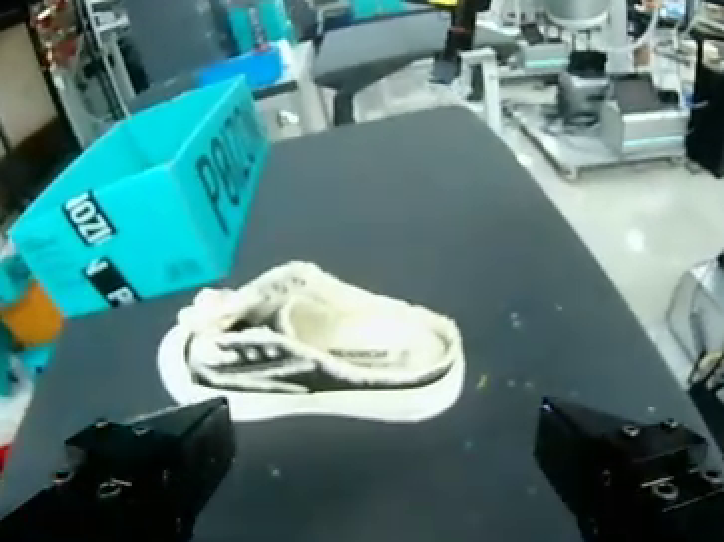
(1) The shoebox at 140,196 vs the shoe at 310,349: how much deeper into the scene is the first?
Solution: 14.2 centimetres.
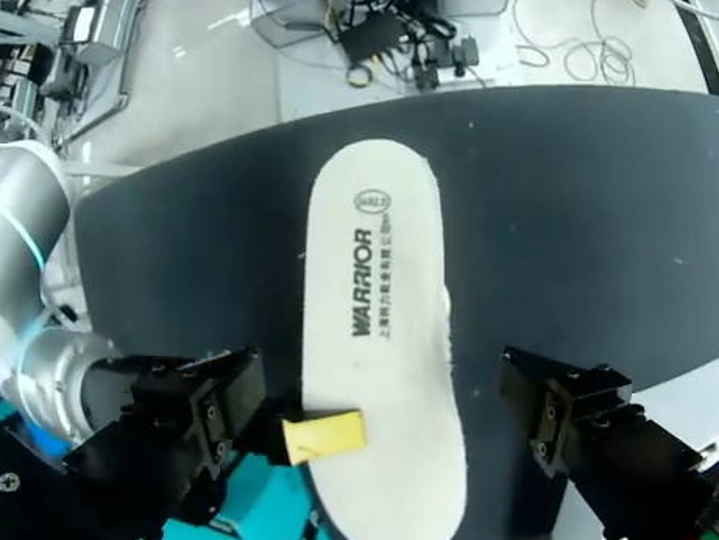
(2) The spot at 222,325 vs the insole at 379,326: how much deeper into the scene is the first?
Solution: 23.3 centimetres.
